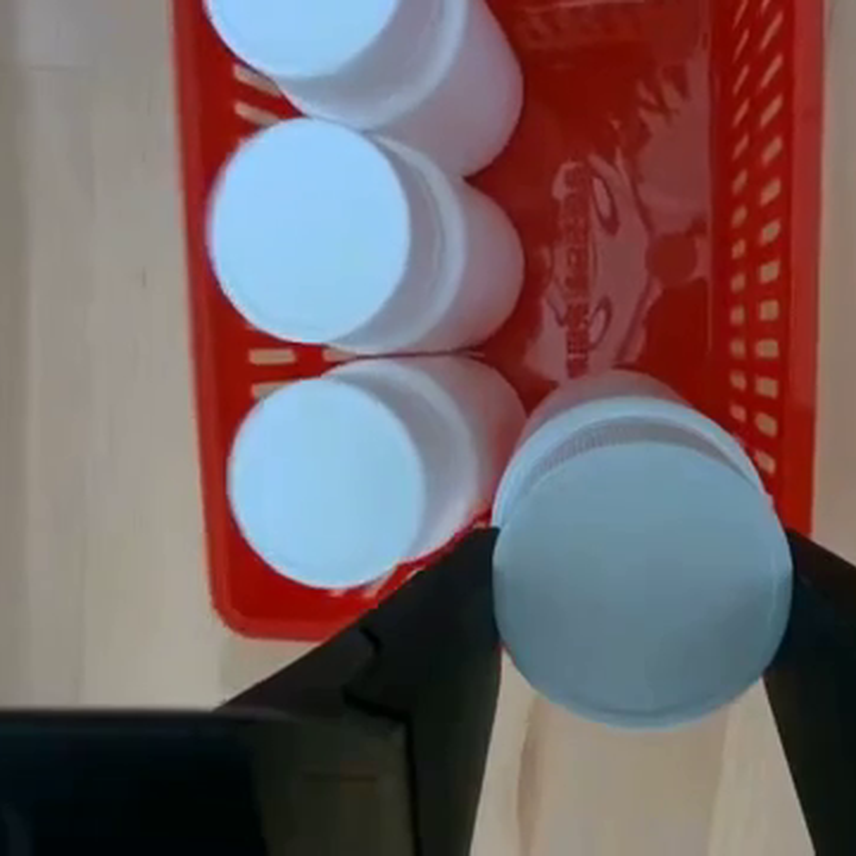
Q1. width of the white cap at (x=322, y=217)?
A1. Somewhere near 35 millimetres.

